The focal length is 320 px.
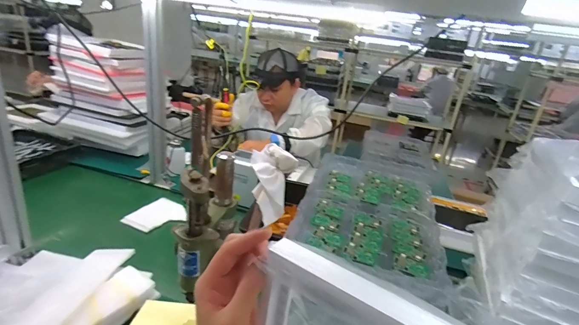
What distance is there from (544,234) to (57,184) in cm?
114.3

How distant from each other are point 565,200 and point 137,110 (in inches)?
41.61

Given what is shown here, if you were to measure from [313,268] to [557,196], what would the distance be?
39.3 centimetres

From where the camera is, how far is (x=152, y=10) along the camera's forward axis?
0.78 m

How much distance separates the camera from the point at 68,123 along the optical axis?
100.7 centimetres

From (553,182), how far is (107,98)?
1109 mm

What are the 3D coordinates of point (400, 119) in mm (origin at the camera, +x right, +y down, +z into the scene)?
(804, -312, 2320)

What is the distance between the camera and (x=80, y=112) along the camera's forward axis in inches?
39.97

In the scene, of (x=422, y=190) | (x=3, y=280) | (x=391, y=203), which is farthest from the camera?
(x=422, y=190)

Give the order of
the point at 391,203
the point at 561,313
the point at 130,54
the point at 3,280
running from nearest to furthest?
the point at 561,313, the point at 3,280, the point at 391,203, the point at 130,54

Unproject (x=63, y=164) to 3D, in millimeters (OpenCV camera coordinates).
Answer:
(-688, 7, 979)

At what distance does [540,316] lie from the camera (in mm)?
476

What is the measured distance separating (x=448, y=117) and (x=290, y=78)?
4.983 feet

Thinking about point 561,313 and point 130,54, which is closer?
point 561,313

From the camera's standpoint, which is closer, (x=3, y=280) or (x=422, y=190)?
(x=3, y=280)

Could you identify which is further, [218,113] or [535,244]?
[218,113]

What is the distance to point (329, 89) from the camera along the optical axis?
8.179 ft

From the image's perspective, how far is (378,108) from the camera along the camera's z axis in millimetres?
2418

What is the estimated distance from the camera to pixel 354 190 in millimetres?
796

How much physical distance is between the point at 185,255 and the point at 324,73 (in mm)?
2097

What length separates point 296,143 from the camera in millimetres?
1098

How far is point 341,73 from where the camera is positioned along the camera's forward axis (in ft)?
7.90

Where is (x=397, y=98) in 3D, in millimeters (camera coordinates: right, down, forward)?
(797, -471, 2362)
